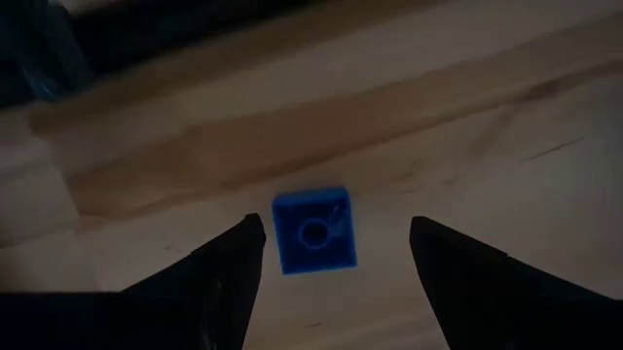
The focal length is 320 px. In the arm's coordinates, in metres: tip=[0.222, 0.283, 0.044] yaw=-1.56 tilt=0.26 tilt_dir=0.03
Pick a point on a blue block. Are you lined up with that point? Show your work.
Blue block: at (310, 212)
Spot straight below the gripper: (338, 218)
Error right in the image ≈ -0.012 m
Error up in the image ≈ 0.002 m
Image right, in the arm's axes = (cos(yaw), sin(yaw)) = (cos(-1.56), sin(-1.56)) = (0.011, -1.000)
Image up, in the arm's axes = (-sin(yaw), cos(yaw)) = (1.000, 0.011)
Move = error right * image right + error up * image up = -0.012 * (0.011, -1.000) + 0.002 * (1.000, 0.011) = (0.002, 0.012) m
Goal = tip + move = (0.222, 0.283) + (0.002, 0.012) = (0.224, 0.295) m
Distance to move = sqrt(0.002^2 + 0.012^2) = 0.012 m
Lined up (within 0.02 m)? 0.012 < 0.02, so yes
